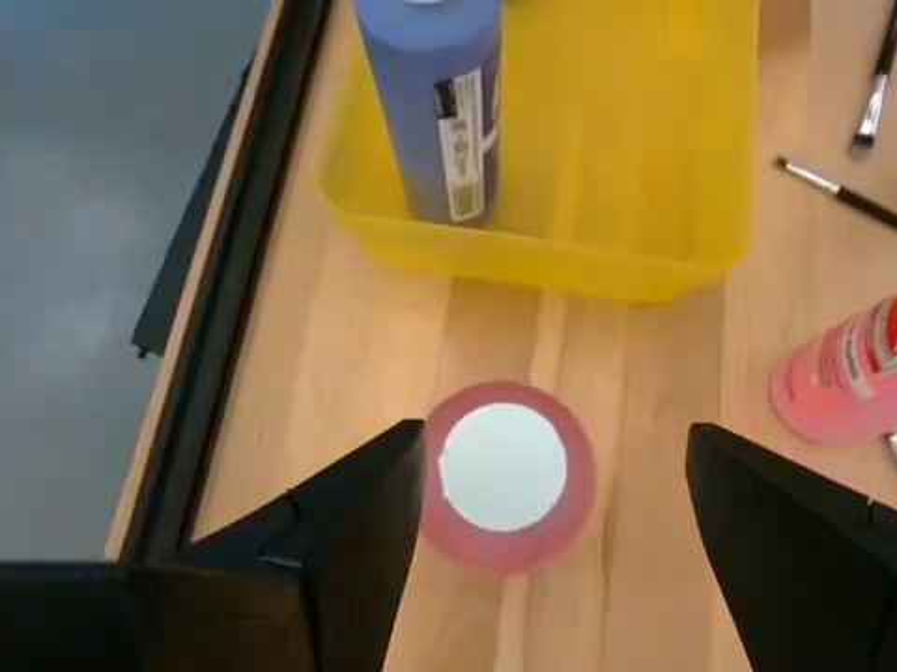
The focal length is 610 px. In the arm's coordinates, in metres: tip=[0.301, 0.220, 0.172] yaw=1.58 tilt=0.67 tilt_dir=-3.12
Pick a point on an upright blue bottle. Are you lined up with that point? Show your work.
Upright blue bottle: pixel (440, 94)
Spot straight below the gripper: (547, 461)
Error right in the picture ≈ -0.032 m
Error up in the picture ≈ 0.132 m
Picture right, in the arm's axes = (cos(yaw), sin(yaw)) = (cos(1.58), sin(1.58)) = (-0.009, 1.000)
Picture up, in the arm's axes = (-sin(yaw), cos(yaw)) = (-1.000, -0.009)
Move = error right × picture right + error up × picture up = -0.032 × (-0.009, 1.000) + 0.132 × (-1.000, -0.009) = (-0.132, -0.033) m
Goal = tip + move = (0.301, 0.220) + (-0.132, -0.033) = (0.169, 0.187) m
Distance to move = √((-0.132)² + (-0.033)²) = 0.136 m
Lined up (within 0.02 m)? 0.136 ≥ 0.02, so no
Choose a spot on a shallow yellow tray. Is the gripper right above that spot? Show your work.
Shallow yellow tray: pixel (643, 170)
Spot straight below the gripper: (547, 461)
Error right in the picture ≈ 0.068 m
Error up in the picture ≈ 0.177 m
Picture right, in the arm's axes = (cos(yaw), sin(yaw)) = (cos(1.58), sin(1.58)) = (-0.009, 1.000)
Picture up, in the arm's axes = (-sin(yaw), cos(yaw)) = (-1.000, -0.009)
Move = error right × picture right + error up × picture up = 0.068 × (-0.009, 1.000) + 0.177 × (-1.000, -0.009) = (-0.178, 0.066) m
Goal = tip + move = (0.301, 0.220) + (-0.178, 0.066) = (0.123, 0.286) m
Distance to move = √((-0.178)² + 0.066²) = 0.190 m
Lined up (within 0.02 m)? 0.190 ≥ 0.02, so no
